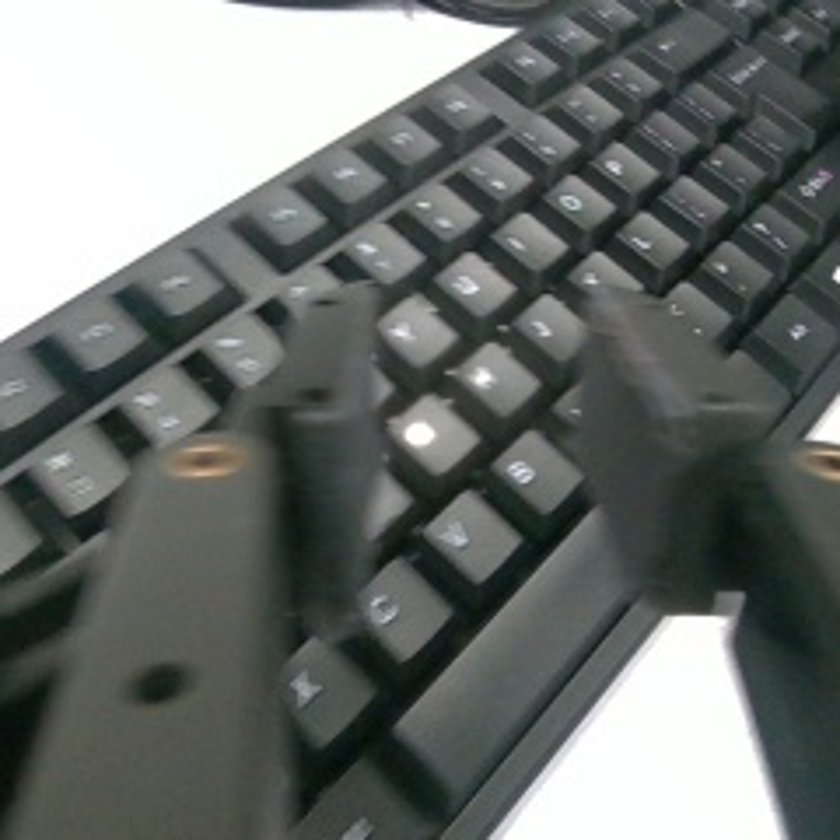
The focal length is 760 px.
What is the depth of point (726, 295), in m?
0.17
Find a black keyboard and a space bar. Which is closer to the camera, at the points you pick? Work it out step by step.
Black keyboard: pixel (712, 155), depth ≈ 19.4 cm
Space bar: pixel (456, 733), depth ≈ 12.4 cm
Compare the depths: 12.4 < 19.4
Closer to the camera: space bar
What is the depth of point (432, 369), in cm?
15.6
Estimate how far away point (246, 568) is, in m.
0.07
